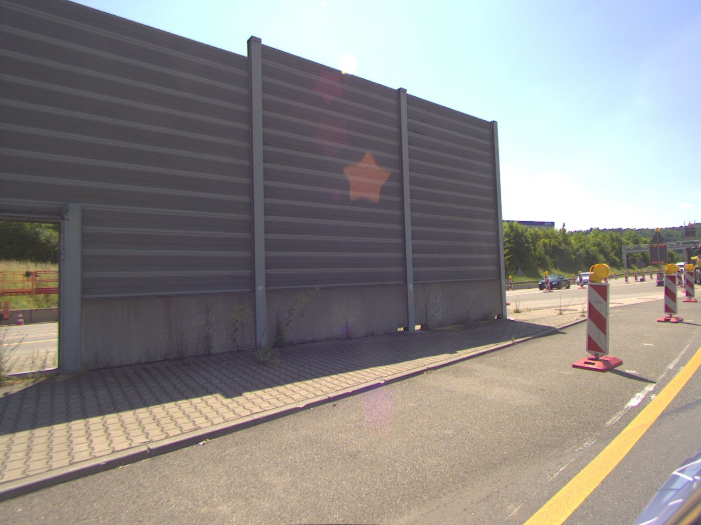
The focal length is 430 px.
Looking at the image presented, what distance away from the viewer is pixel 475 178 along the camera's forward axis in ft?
41.3

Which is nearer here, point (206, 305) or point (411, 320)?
point (206, 305)

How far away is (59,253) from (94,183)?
1114 mm

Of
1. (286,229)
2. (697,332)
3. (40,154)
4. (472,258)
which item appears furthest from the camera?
(472,258)

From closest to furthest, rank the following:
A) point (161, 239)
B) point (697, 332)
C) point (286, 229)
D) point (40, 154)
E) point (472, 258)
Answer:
point (40, 154), point (161, 239), point (286, 229), point (697, 332), point (472, 258)

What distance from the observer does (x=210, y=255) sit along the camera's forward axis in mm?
7532

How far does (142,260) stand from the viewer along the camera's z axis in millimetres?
6833

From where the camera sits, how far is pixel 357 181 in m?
9.74

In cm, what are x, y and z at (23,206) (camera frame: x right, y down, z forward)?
(-451, -75, 586)

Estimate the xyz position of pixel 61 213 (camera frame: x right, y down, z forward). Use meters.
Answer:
(-4.17, -0.68, 6.16)

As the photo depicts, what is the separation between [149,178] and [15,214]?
1861mm

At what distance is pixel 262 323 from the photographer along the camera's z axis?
7.99 metres

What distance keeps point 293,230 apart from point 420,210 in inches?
151

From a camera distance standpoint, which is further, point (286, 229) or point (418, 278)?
point (418, 278)

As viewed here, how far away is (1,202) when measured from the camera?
573 cm

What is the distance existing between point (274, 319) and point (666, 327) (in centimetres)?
931

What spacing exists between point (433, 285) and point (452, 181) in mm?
2902

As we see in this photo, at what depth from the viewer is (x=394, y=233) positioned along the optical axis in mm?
10394

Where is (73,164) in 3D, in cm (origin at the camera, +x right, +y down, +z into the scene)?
(-407, -139, 626)

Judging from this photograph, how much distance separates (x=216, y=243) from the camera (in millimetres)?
7600

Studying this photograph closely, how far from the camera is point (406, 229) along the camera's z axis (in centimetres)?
1058

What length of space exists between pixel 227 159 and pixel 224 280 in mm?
2106

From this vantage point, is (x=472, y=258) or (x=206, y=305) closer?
(x=206, y=305)
